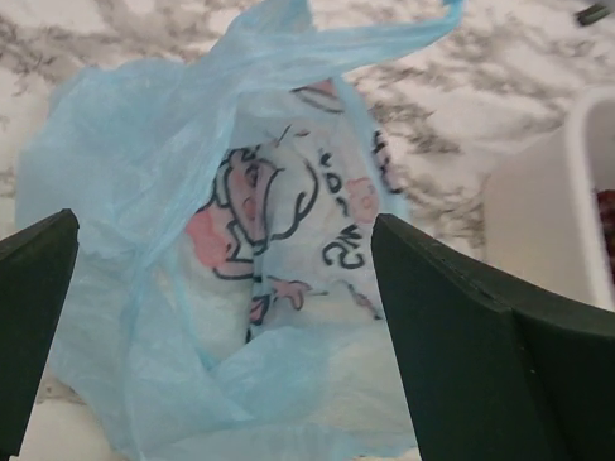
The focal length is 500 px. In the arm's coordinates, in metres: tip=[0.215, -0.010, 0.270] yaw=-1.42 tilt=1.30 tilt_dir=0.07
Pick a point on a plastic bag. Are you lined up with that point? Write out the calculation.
Plastic bag: pixel (130, 150)
Where the gripper would land if it went straight down: (139, 321)
Offset right in the picture: about -0.024 m
Offset up in the picture: about 0.098 m
Picture right, in the arm's axes = (cos(yaw), sin(yaw)) = (cos(-1.42), sin(-1.42)) = (0.150, -0.989)
Picture up, in the arm's axes = (-sin(yaw), cos(yaw)) = (0.989, 0.150)
Move = offset right * picture right + offset up * picture up = -0.024 * (0.150, -0.989) + 0.098 * (0.989, 0.150) = (0.093, 0.038) m
Target = tip + move = (0.215, -0.010) + (0.093, 0.038) = (0.308, 0.028) m
Distance to move = sqrt(0.093^2 + 0.038^2) = 0.100 m
Lined up (within 0.02 m)? 0.100 >= 0.02, so no
